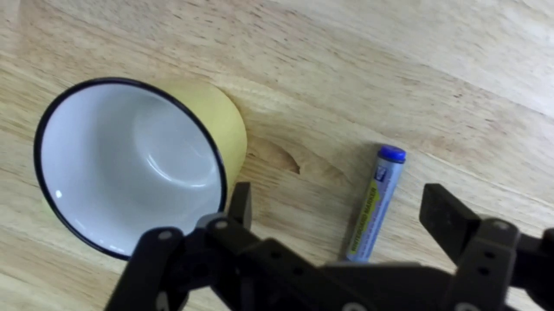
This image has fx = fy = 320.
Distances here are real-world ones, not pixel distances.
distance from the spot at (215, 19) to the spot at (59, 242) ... 23.5 centimeters
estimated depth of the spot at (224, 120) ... 18.2 centimeters
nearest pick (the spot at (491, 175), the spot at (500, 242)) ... the spot at (500, 242)
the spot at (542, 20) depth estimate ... 19.0 centimeters
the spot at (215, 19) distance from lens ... 20.9 centimeters
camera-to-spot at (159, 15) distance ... 21.2 centimeters
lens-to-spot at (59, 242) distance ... 28.0 centimeters
